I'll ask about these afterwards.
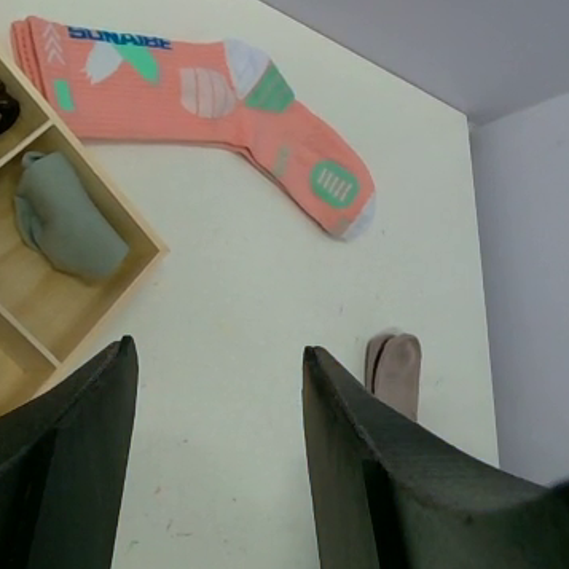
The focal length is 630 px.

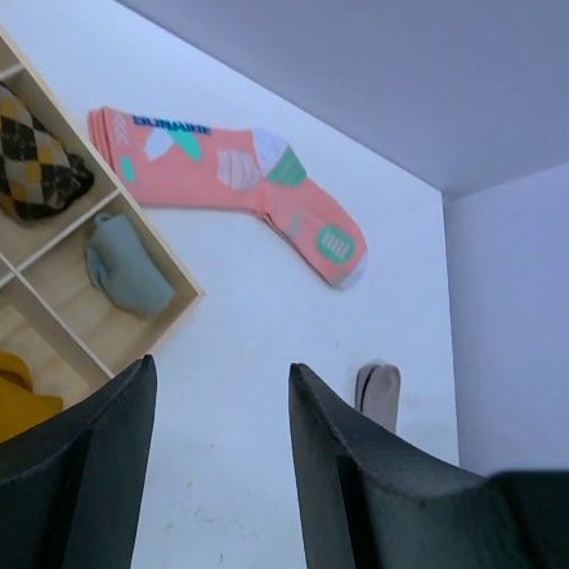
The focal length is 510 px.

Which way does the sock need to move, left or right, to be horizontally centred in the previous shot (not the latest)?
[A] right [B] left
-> A
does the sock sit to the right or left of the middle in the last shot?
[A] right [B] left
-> B
